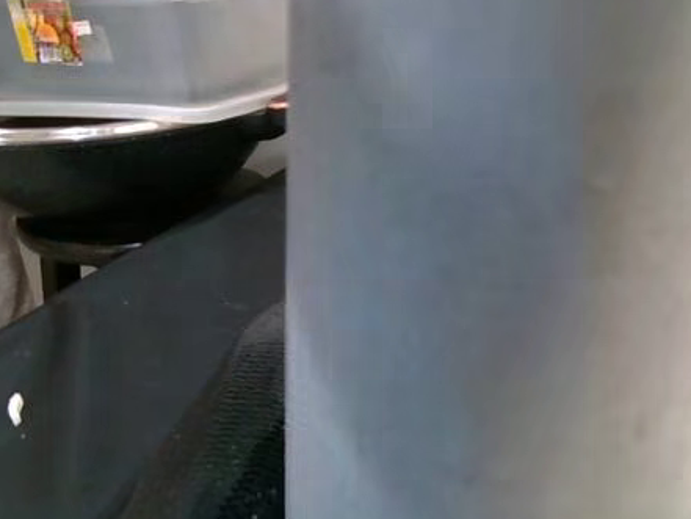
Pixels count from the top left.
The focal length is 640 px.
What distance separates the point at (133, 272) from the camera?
464 mm
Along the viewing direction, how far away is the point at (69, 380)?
349 mm
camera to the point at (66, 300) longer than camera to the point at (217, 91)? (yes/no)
no
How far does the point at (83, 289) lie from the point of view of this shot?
442 mm
